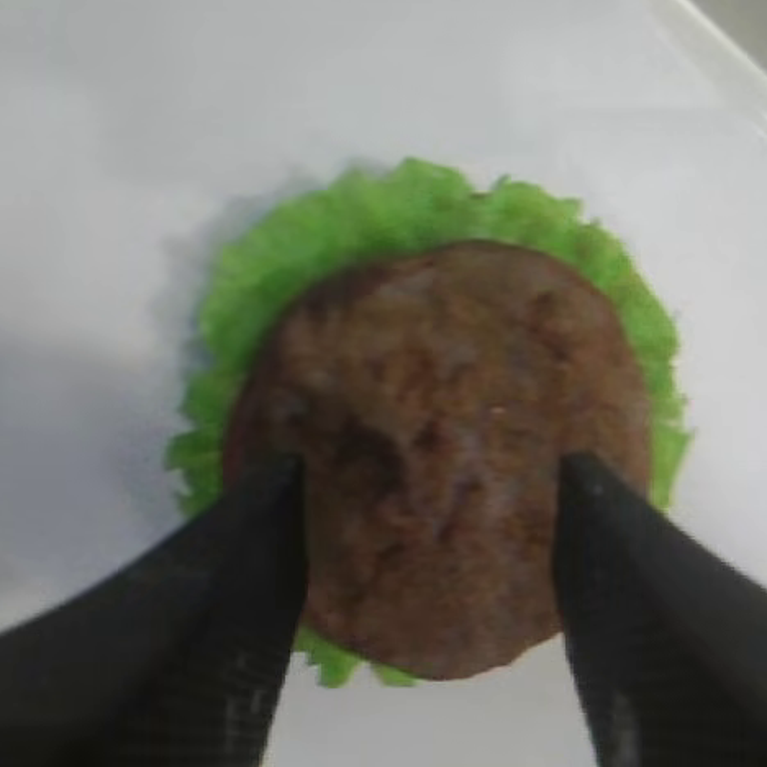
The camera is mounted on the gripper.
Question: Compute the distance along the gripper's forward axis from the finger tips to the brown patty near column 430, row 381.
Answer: 3.8cm.

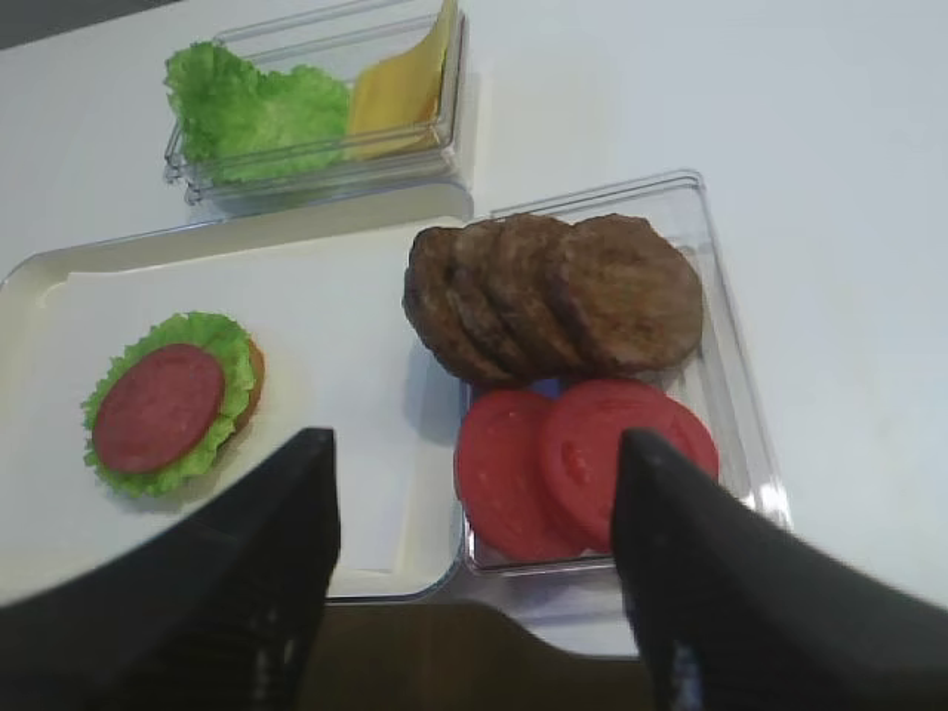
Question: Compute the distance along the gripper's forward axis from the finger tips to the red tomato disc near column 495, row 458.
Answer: 18.0cm.

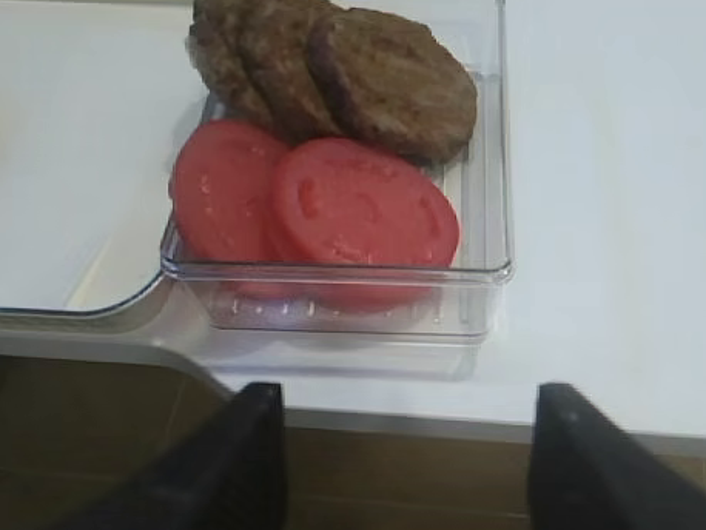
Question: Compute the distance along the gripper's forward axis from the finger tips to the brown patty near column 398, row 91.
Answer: 25.7cm.

